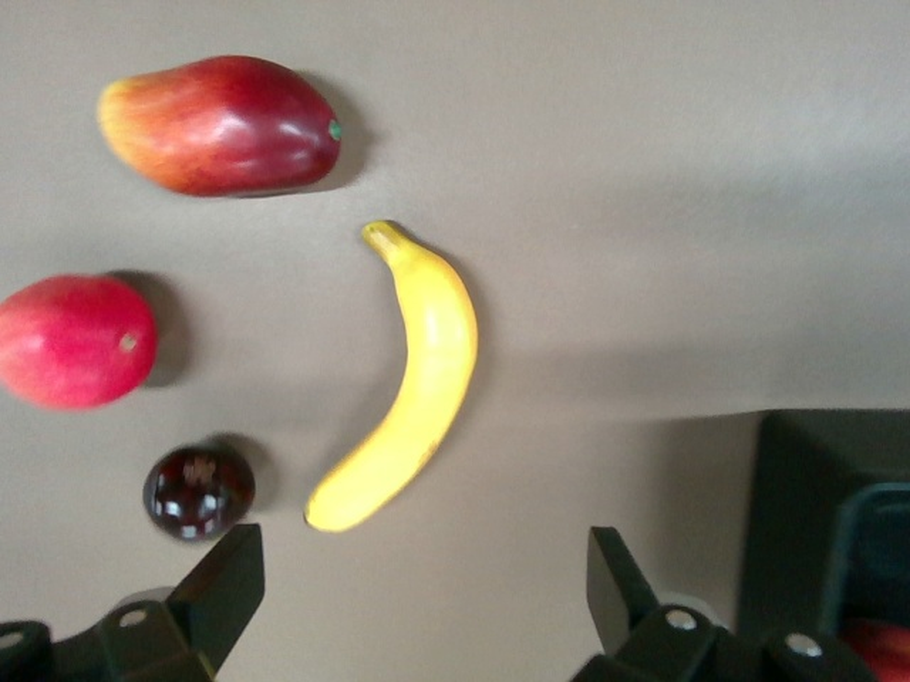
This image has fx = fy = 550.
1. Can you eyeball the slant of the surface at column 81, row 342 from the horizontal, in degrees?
~37°
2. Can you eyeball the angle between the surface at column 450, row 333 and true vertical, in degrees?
~76°
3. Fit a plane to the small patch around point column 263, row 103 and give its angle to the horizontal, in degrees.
~27°
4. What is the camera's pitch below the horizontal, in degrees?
~75°
